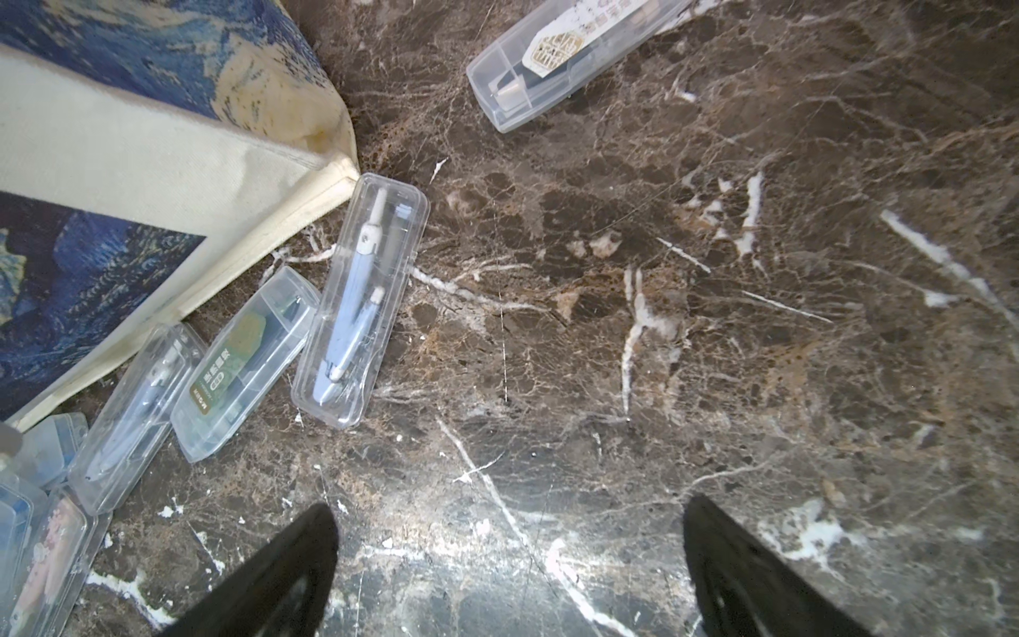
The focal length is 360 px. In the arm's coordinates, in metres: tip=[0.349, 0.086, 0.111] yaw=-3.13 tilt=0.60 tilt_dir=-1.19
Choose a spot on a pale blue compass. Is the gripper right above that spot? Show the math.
Pale blue compass: at (353, 299)
Going straight down, the gripper lands at: (554, 434)
Gap right in the picture ~ -0.114 m
Gap up in the picture ~ 0.069 m
Picture right, in the arm's axes = (cos(yaw), sin(yaw)) = (cos(-3.13), sin(-3.13)) = (-1.000, -0.012)
Picture up, in the arm's axes = (-sin(yaw), cos(yaw)) = (0.012, -1.000)
Move = gap right * picture right + gap up * picture up = -0.114 * (-1.000, -0.012) + 0.069 * (0.012, -1.000) = (0.115, -0.068) m
New position = tip + move = (0.349, 0.086) + (0.115, -0.068) = (0.464, 0.018) m
Distance to move = sqrt(0.115**2 + (-0.068)**2) = 0.134 m
Lined up (within 0.02 m)? 0.134 >= 0.02, so no
